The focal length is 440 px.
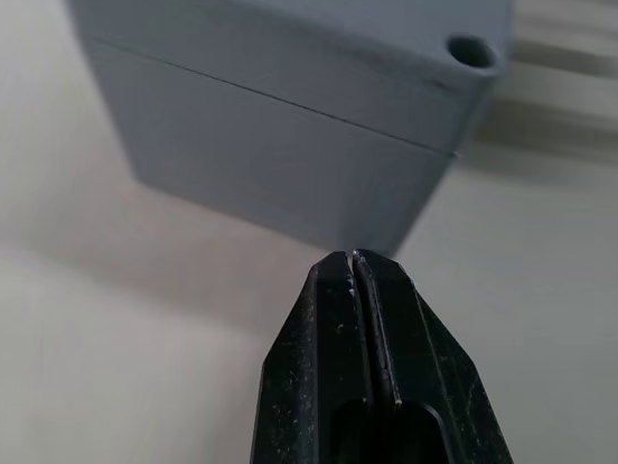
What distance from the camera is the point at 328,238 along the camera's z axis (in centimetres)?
10.2

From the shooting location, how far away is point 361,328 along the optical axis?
65 millimetres

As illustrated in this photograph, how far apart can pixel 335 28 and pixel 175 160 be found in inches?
1.85

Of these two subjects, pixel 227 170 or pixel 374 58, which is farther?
pixel 227 170

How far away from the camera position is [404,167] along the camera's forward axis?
0.078 m

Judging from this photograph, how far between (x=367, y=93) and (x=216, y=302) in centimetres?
6.0

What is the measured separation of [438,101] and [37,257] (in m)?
0.096

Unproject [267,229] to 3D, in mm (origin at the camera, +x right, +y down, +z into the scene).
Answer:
(-11, -1, 113)

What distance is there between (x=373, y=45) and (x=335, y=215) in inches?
1.58

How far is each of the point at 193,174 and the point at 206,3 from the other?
0.130ft

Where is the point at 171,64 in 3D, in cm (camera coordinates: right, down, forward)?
(-2.4, -2.9, 7.6)

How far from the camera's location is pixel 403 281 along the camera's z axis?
2.99 inches

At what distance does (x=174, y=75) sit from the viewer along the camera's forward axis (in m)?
0.077

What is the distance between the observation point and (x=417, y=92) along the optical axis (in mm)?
66

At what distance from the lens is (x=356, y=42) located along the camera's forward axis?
2.54 inches

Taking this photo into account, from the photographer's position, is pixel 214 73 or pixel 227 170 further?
pixel 227 170

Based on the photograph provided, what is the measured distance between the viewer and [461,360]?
0.063 m

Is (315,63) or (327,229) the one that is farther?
(327,229)

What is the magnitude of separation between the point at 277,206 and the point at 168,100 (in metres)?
0.033

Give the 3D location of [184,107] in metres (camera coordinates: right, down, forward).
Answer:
(-0.024, -0.024, 0.083)

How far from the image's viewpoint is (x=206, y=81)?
0.249 feet
